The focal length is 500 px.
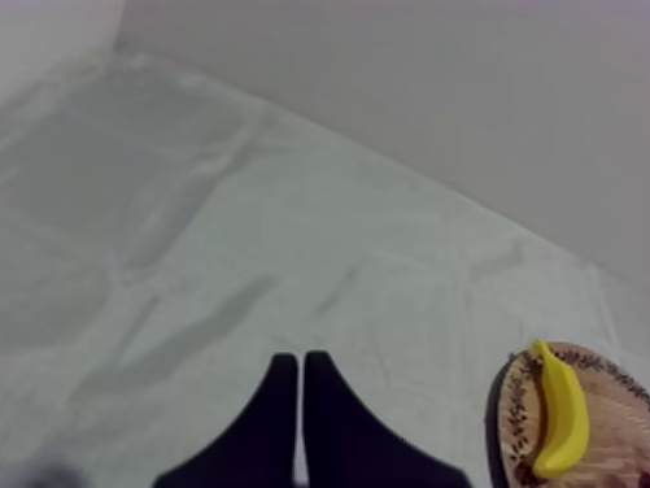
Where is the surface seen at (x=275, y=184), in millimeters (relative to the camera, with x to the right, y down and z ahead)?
(-52, -63, 532)

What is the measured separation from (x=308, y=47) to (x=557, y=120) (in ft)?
1.151

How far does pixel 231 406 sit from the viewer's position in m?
0.314

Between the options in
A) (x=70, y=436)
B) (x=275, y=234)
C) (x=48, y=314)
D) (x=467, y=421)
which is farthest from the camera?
(x=275, y=234)

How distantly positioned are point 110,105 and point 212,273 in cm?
28.3

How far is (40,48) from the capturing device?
0.497 m

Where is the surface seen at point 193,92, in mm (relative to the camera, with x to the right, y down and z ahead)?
(-170, -199, 623)

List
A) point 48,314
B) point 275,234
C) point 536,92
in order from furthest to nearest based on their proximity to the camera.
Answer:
1. point 536,92
2. point 275,234
3. point 48,314

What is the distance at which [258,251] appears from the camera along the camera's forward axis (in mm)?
445

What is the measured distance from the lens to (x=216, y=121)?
586 millimetres

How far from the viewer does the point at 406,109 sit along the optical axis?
2.122 ft

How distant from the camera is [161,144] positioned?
1.703 feet

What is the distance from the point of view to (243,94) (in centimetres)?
65.8

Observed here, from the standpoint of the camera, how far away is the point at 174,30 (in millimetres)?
640

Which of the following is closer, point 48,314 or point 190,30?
point 48,314

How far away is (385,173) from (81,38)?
0.444 meters

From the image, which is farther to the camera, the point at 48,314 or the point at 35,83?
the point at 35,83

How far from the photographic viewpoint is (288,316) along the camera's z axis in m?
0.399

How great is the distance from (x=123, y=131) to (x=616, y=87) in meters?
0.637

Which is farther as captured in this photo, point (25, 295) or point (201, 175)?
point (201, 175)

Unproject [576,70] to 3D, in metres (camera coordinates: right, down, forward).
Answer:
(0.341, -0.231, 0.585)

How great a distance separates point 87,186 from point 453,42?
47.0 centimetres

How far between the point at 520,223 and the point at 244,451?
0.687m
